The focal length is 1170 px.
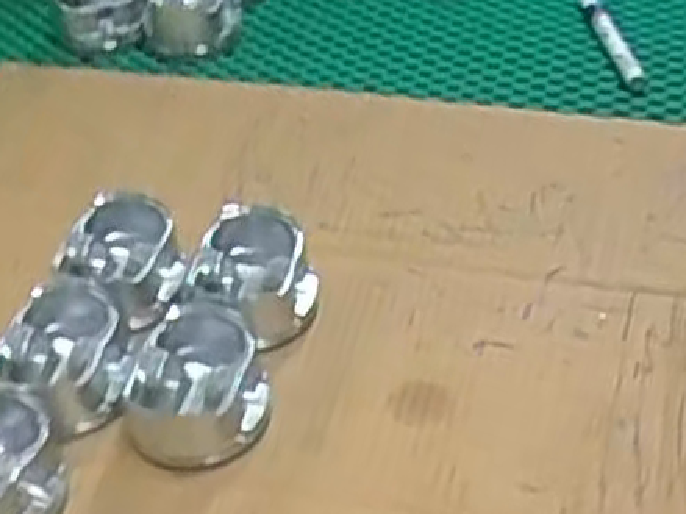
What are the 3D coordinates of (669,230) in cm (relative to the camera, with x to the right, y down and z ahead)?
(21.2, -1.7, 75.9)

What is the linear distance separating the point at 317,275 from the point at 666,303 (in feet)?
0.692

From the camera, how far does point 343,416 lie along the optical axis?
26.38 inches

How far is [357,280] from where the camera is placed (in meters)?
0.735

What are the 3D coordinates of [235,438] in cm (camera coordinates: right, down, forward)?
(-5.8, 9.8, 62.8)

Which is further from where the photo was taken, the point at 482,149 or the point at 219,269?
the point at 482,149

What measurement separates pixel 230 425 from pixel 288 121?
0.316 meters

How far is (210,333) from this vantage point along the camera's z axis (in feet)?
2.188

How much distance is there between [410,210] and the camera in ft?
2.577

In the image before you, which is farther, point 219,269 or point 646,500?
point 219,269

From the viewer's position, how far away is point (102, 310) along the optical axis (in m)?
0.693

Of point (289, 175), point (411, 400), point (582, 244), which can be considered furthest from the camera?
point (289, 175)

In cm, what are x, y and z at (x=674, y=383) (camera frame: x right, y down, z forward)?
(18.7, 7.1, 65.7)

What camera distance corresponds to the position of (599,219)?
0.766m

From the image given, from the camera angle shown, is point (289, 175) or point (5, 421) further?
point (289, 175)

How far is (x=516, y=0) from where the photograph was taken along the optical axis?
102.3 centimetres

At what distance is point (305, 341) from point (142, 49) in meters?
0.429

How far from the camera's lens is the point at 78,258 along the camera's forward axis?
724 millimetres

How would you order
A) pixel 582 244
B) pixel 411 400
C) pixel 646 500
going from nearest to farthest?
1. pixel 646 500
2. pixel 411 400
3. pixel 582 244

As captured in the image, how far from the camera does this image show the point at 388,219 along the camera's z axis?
0.780 m

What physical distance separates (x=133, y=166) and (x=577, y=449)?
399 mm

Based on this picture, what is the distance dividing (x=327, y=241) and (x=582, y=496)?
251 millimetres

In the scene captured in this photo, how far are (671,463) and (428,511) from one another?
13.1 centimetres
